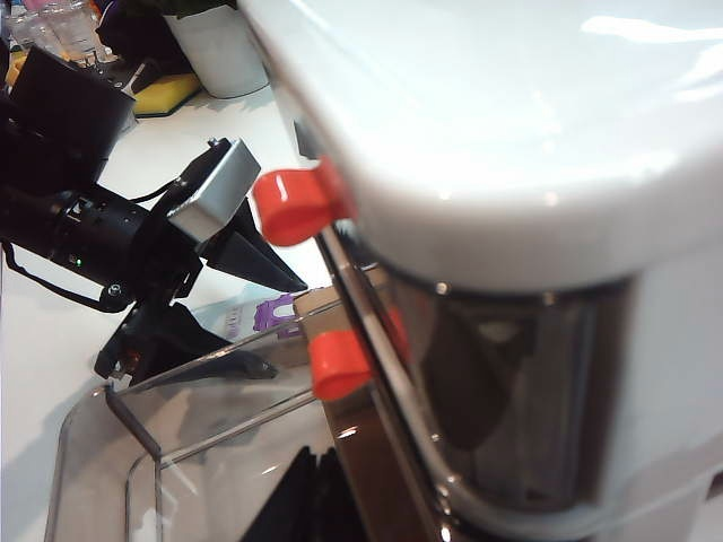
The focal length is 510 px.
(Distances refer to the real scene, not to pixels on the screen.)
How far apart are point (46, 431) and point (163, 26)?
72.1 centimetres

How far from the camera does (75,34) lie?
1.08 m

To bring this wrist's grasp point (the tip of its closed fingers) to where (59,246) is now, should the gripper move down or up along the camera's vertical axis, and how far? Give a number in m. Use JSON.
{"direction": "up", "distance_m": 0.051}

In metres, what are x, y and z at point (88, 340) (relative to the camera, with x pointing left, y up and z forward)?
(0.234, -0.060, 0.432)

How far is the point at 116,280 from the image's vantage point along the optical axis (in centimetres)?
31.1

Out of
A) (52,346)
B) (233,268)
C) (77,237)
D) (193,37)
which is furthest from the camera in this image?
(193,37)

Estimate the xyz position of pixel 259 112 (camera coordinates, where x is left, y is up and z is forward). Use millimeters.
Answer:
(160, 231, 758)

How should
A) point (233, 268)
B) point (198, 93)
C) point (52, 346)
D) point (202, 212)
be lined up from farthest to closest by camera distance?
point (198, 93)
point (52, 346)
point (233, 268)
point (202, 212)

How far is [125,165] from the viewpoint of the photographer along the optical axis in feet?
2.33

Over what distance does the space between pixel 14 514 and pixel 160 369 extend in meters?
0.13

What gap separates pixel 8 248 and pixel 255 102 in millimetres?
540

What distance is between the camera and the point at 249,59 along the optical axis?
79.9 centimetres

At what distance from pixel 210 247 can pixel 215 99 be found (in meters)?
0.55

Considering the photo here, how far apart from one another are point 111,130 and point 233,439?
0.675 ft

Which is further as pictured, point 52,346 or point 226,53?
point 226,53

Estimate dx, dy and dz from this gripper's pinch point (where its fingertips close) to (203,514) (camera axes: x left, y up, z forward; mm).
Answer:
(83, -101, 194)

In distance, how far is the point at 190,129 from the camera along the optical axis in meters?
0.76

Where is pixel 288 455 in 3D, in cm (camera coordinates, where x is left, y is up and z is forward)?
(4.7, -11.2, 30.8)

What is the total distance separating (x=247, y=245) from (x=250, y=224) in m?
0.02

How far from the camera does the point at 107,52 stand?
104.8 cm

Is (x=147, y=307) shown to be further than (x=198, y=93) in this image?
No

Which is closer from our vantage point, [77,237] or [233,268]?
[77,237]

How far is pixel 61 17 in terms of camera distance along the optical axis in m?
1.06

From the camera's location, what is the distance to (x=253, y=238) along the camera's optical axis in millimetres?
374

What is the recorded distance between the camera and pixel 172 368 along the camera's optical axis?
31.2 cm

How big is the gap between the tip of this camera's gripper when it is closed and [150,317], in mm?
233
